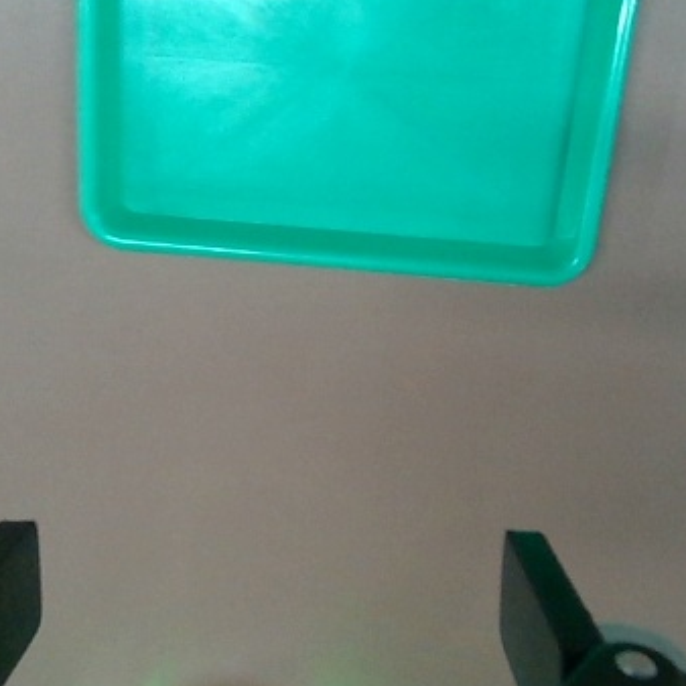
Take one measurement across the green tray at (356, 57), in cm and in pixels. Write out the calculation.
Actual span ≈ 34.0 cm
Opposite edges: (77, 41), (626, 77)
Apparent span = sqrt((626 - 77)^2 + (77 - 41)^2) = 550 px
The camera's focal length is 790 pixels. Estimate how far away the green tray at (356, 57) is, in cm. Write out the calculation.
Distance = focal length * actual span / apparent span = 790 * 34.0 / 550 = 48.8 cm
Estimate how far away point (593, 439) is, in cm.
57.6
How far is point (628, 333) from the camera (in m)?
0.551
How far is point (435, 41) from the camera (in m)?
0.497
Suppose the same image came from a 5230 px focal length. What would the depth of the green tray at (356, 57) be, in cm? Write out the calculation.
Distance = focal length * actual span / apparent span = 5230 * 34.0 / 550 = 323.3 cm
